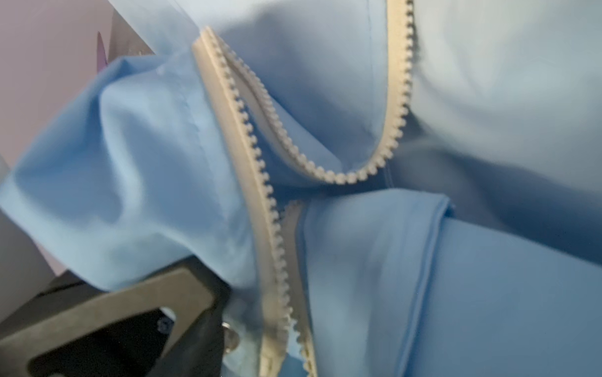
**Compared with point column 248, row 4, is the zipper at column 400, row 55 closer to the camera? Return JSON.**
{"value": true}

**distance camera point column 4, row 125
Report lengths in mm. Return JSON.**
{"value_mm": 505}

**Which is nearer to the camera, would you say: point column 37, row 127 or point column 323, row 31? Return JSON.**
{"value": "point column 323, row 31"}

